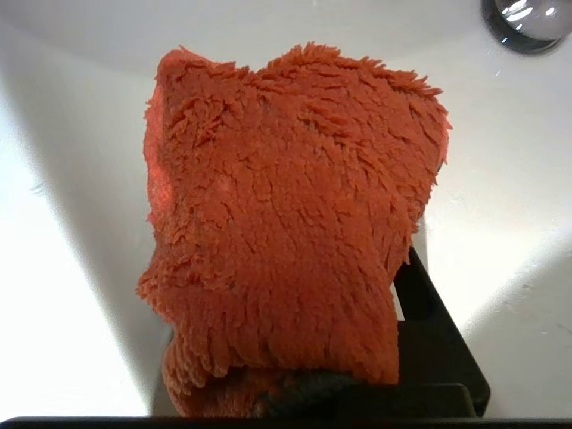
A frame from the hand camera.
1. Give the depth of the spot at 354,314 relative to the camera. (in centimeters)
6.4 cm.
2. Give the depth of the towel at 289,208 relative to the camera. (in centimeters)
7.0 cm.
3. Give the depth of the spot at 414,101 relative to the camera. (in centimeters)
8.3 cm.
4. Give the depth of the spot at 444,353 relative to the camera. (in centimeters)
7.6 cm.
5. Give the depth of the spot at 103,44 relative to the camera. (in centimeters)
19.7 cm.
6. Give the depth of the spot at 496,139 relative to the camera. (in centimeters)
25.8 cm.
